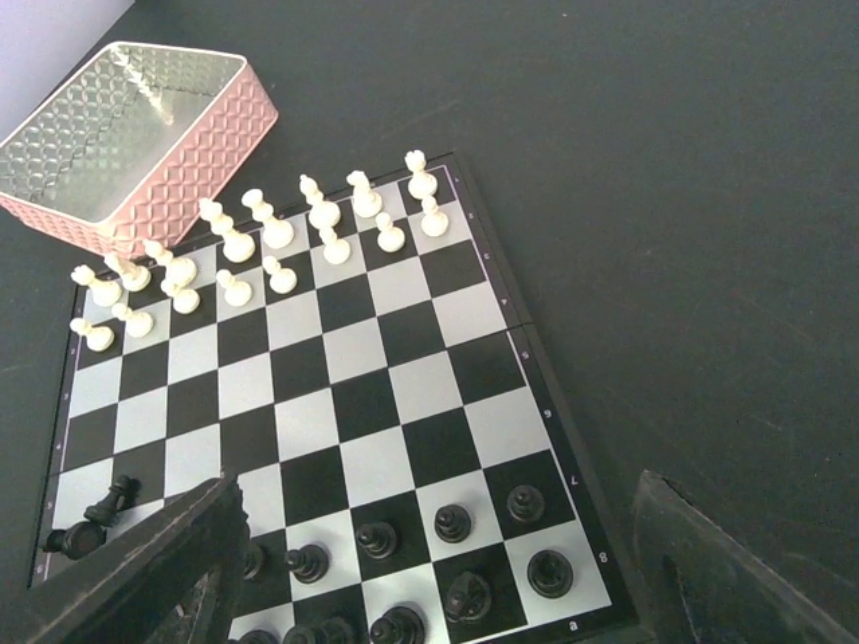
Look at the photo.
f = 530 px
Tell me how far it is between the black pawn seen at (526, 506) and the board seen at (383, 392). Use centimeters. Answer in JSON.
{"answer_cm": 8.9}

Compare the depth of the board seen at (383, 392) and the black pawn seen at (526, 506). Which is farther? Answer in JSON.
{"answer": "board"}

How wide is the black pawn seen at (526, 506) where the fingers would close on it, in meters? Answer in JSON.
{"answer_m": 0.015}

